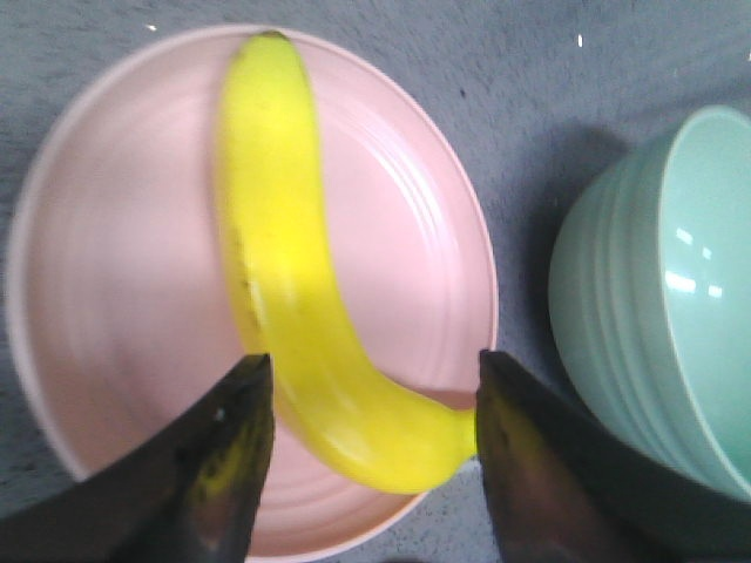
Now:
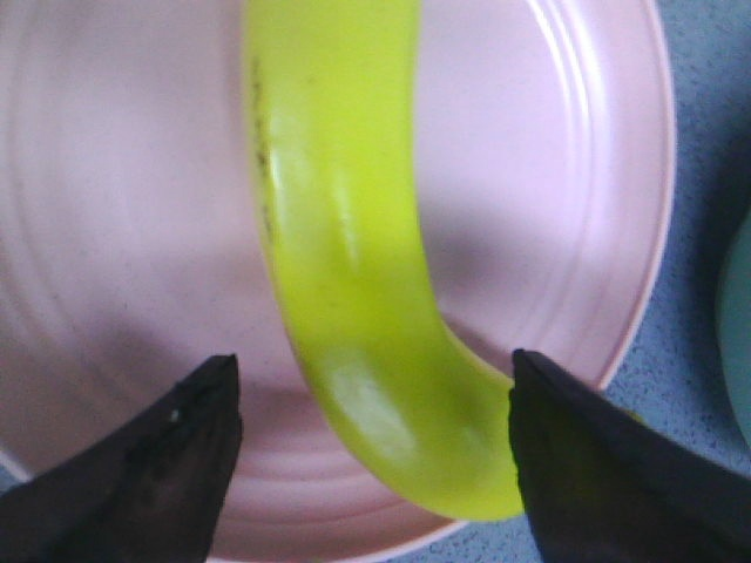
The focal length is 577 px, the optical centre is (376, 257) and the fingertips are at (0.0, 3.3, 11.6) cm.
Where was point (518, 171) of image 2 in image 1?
[397, 264]
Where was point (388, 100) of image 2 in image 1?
[316, 238]
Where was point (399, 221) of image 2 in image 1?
[333, 306]
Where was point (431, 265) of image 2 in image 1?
[358, 333]
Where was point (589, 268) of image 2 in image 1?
[456, 318]
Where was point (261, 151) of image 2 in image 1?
[244, 279]
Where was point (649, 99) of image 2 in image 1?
[465, 206]
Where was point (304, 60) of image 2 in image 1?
[264, 226]
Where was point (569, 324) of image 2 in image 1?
[453, 358]
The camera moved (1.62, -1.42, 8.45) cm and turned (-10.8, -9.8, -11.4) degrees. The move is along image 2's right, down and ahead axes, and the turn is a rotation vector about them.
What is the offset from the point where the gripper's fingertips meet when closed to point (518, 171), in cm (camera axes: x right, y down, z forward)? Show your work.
In image 1: (397, 264)
Lens distortion: small, but the parallax is too slight for a reliable depth
Depth ≈ 17.8 cm
Right of the camera = (x - centre x) × depth / focal length = (518 - 376) × 17.8 / 577 = 4.4 cm
Down from the camera = (y - centre y) × depth / focal length = (171 - 257) × 17.8 / 577 = -2.7 cm
From the fingertips = (right, down, depth) - fingertips = (4.4, -2.7, 17.8) - (0.0, 3.3, 11.6) = (4.4, -6.0, 6.2) cm
Is that point where the fingertips would close? no
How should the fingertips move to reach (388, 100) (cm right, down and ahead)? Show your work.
In image 1: (316, 238)
Lens distortion: small
Corrected for the turn = (316, 238) rotated by (10.8, 9.8, 11.4) degrees = (430, 126)
Shift in x = 430 - 388 = 42 px
Pixels from centre = 430 - 376 = 54 px
Depth = (focal length × move right - pixels from centre × move ahead) / shift = (577 × 1.62 - 54 × 8.45) / 42 = (934.74 - 456.3) / 42 = 478.44 / 42 = 11.4 cm
Right of the camera = (x - centre x) × depth / focal length = (388 - 376) × 11.4 / 577 = 0.2 cm
Down from the camera = (y - centre y) × depth / focal length = (100 - 257) × 11.4 / 577 = -3.1 cm
From the fingertips = (right, down, depth) - fingertips = (0.2, -3.1, 11.4) - (0.0, 3.3, 11.6) = (0.2, -6.4, -0.2) cm
Is that point where the fingertips would close? no
